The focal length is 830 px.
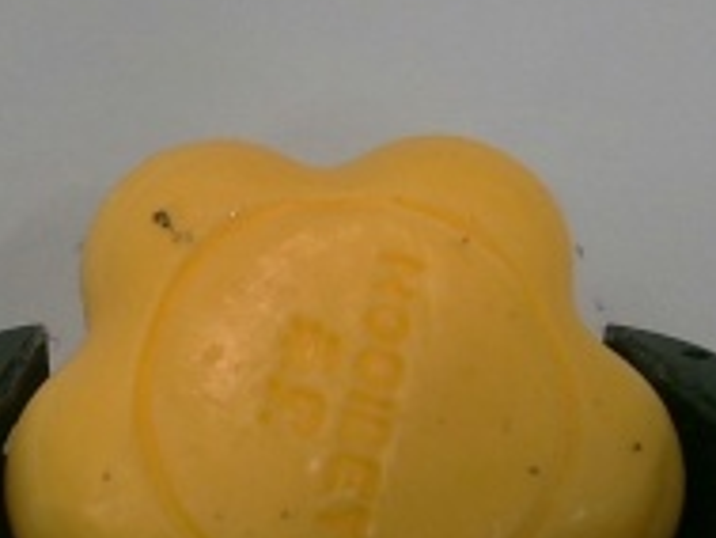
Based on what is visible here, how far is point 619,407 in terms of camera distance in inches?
3.01

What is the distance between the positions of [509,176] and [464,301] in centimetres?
1.7

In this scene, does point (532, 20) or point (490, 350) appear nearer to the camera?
point (490, 350)

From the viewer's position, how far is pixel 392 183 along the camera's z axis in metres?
0.08

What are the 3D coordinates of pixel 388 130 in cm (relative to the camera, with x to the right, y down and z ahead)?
(0.4, -2.0, 12.5)

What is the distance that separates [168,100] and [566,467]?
79mm

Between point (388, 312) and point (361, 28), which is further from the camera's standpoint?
point (361, 28)

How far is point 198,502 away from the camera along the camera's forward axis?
6.5 centimetres

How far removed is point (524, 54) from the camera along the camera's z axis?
134 millimetres

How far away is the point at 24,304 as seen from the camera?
107mm

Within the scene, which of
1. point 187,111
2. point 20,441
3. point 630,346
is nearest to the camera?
point 20,441

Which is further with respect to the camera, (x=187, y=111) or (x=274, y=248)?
(x=187, y=111)

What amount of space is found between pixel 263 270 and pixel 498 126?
66 millimetres

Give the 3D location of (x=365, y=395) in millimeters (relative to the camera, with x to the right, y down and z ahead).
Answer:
(0, 11, 70)

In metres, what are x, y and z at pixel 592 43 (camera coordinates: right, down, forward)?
(0.035, -0.034, 0.136)

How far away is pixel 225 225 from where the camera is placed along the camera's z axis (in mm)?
76

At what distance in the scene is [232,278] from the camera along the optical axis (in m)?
0.07

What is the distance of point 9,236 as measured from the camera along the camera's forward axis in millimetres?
110

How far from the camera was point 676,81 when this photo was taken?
0.445ft

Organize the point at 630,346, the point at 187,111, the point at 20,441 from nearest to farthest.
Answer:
1. the point at 20,441
2. the point at 630,346
3. the point at 187,111

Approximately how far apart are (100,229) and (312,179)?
0.83 inches

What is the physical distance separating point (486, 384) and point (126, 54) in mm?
81

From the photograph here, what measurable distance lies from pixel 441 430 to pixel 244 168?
3.1 centimetres
